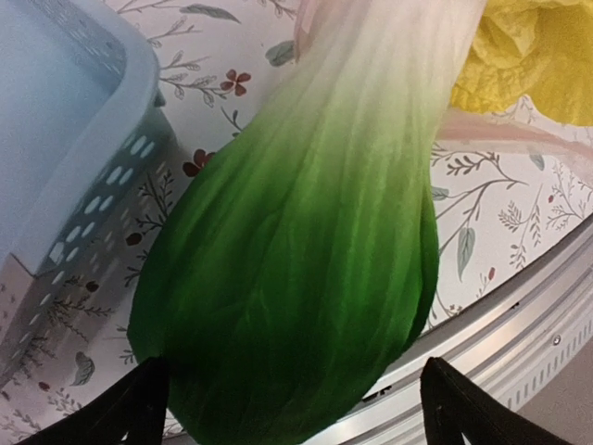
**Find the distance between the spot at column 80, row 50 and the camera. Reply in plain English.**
The scene depth at the spot at column 80, row 50 is 12.3 cm.

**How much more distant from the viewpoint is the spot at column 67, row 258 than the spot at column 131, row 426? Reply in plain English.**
From the camera, the spot at column 67, row 258 is more distant than the spot at column 131, row 426 by 4.2 cm.

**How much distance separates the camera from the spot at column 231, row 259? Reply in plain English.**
Along the camera's viewing axis, the spot at column 231, row 259 is 8.0 cm out.

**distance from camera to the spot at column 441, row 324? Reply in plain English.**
Seen from the camera, the spot at column 441, row 324 lies at a depth of 17.7 cm.

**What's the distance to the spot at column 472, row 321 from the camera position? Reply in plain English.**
The z-distance from the camera to the spot at column 472, row 321 is 18.2 cm.

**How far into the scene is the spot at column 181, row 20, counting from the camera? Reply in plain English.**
In camera coordinates, the spot at column 181, row 20 has a depth of 14.1 cm.

